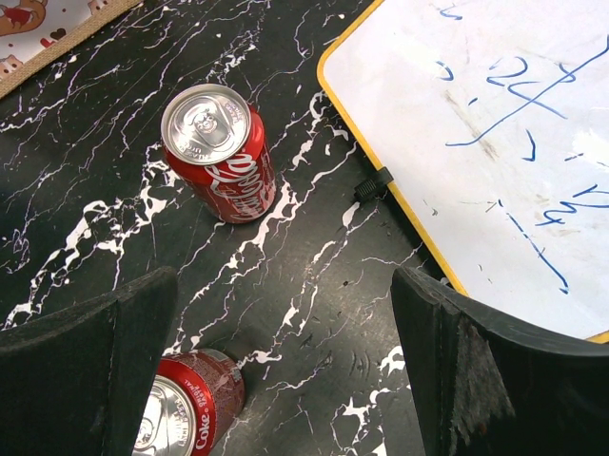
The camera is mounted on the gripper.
What's the along-axis gap between the gripper tips and the red can near 212,133 in centimeters? No need to be exact.

About 10 centimetres.

What's the along-axis gap between the gripper tips and the whiteboard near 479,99 in centimeters? No need to be exact.

About 16 centimetres.

From the jaws, how far left or right is the red can near 212,133 in centimeters? No need to be exact.

Left: 4 centimetres.

How far do I need to slide sideways to line up with the whiteboard in centimeters? No need to be exact.

Right: 14 centimetres.

